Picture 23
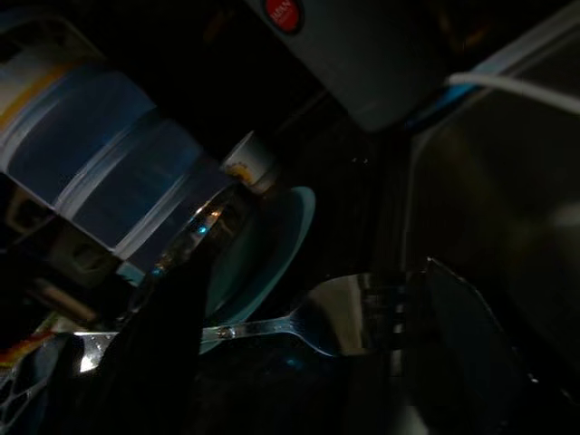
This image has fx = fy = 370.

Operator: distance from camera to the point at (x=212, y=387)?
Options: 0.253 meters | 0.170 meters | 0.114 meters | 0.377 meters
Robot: 0.253 meters
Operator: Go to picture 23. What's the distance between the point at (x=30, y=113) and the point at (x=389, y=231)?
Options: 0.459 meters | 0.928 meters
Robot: 0.459 meters
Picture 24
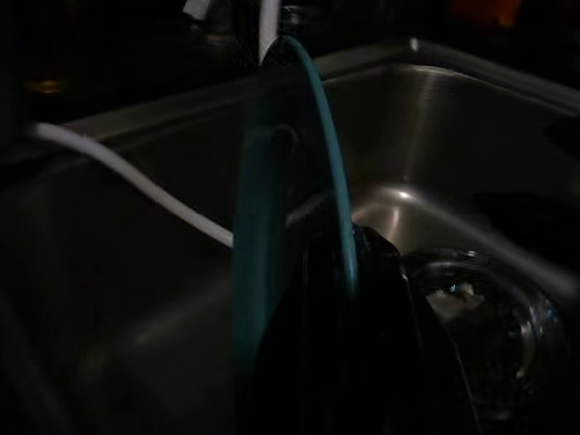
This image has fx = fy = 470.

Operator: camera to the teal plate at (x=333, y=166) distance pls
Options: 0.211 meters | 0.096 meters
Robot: 0.096 meters
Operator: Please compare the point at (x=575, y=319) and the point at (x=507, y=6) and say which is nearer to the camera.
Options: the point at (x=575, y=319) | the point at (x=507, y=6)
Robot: the point at (x=575, y=319)
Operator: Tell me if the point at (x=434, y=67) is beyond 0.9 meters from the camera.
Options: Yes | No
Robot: No
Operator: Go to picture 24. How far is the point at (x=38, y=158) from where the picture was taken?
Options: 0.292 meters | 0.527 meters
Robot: 0.292 meters
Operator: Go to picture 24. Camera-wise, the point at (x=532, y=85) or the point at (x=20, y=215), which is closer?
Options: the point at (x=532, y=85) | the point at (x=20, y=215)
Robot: the point at (x=20, y=215)
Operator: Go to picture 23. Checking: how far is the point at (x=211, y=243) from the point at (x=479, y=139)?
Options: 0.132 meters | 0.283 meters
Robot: 0.283 meters
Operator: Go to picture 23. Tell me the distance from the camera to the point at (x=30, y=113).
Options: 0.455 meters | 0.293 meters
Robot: 0.455 meters
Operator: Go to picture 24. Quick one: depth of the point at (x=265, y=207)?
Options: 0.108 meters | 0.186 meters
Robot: 0.186 meters
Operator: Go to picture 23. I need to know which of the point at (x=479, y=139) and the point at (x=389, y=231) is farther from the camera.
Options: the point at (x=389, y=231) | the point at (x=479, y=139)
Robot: the point at (x=479, y=139)
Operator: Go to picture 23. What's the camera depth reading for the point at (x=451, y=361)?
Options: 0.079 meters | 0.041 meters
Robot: 0.079 meters
